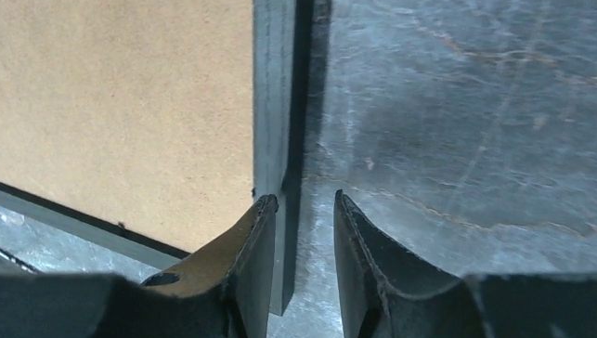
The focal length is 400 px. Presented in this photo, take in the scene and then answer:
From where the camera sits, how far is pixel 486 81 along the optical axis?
4.77 inches

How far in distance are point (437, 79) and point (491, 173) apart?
3.8 centimetres

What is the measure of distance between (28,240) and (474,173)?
0.31 metres

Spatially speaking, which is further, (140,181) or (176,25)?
(140,181)

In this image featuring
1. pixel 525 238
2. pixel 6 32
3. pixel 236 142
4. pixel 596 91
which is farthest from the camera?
pixel 6 32

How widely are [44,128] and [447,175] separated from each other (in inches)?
7.88

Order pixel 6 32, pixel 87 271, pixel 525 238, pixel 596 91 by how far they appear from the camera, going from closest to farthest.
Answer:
pixel 596 91
pixel 525 238
pixel 6 32
pixel 87 271

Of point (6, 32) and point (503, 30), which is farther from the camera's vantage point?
point (6, 32)

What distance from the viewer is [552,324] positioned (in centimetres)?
3.1

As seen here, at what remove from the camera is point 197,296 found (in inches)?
1.83

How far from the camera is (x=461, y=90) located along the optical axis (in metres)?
0.12

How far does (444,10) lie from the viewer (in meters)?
0.12

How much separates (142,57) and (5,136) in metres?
0.12

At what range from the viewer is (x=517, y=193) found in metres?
0.14

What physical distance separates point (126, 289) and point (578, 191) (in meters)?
0.14

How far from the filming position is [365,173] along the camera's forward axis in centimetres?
15.5

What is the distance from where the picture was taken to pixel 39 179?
236mm

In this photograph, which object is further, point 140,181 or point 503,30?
point 140,181

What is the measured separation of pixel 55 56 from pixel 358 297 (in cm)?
17.9

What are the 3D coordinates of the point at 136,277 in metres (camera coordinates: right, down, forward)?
(-0.105, 0.070, 0.263)

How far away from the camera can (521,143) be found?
0.13m

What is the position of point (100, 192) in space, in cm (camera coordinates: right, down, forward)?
(-10.6, 1.3, 21.8)

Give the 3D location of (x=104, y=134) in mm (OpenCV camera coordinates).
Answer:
(-93, -17, 194)
